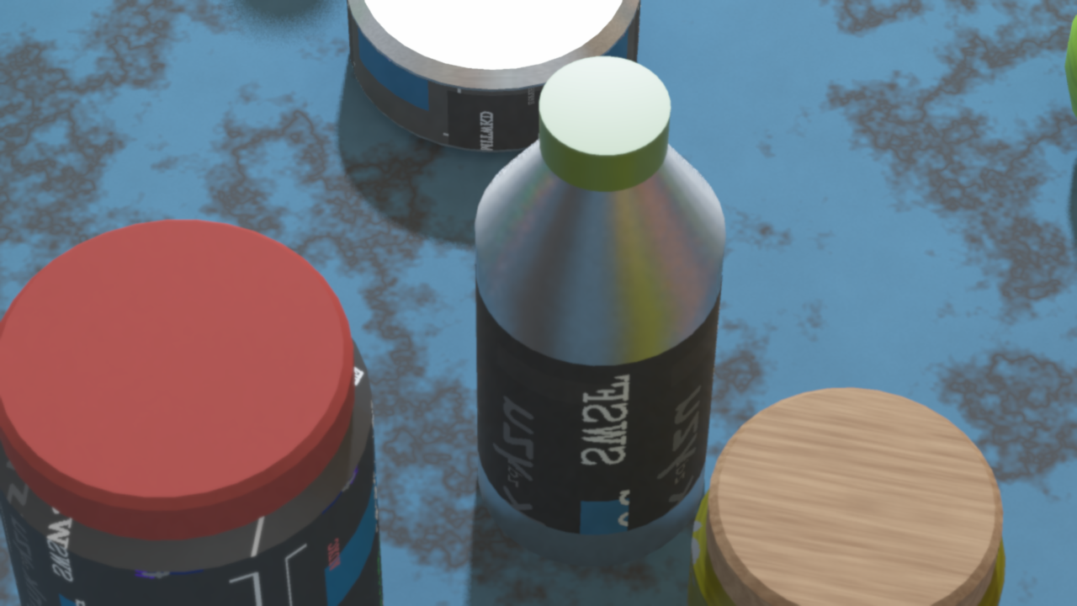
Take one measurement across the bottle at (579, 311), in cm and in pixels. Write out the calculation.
Real size ≈ 5.9 cm
Opposite edges: (475, 311), (718, 311)
Apparent size = 718 − 475 = 243 px
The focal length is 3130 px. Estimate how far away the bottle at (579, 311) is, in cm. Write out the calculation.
Depth = focal length × real size / apparent size = 3130 × 5.9 / 243 = 76.0 cm
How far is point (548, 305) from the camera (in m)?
0.734
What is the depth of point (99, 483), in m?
0.645
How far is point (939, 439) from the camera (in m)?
0.694
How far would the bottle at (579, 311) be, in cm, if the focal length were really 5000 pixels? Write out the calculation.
Depth = focal length × real size / apparent size = 5000 × 5.9 / 243 = 121.4 cm
